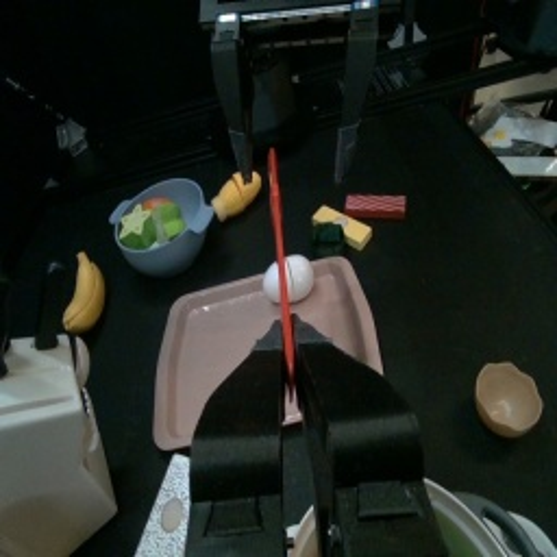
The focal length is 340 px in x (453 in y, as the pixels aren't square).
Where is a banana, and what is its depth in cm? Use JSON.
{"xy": [85, 305], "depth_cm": 44.9}
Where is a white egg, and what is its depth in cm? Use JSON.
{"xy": [301, 277], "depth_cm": 38.1}
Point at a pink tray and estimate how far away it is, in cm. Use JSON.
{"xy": [209, 331], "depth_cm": 40.4}
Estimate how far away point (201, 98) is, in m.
0.79
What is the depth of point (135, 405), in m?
0.38
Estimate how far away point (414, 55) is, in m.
0.69
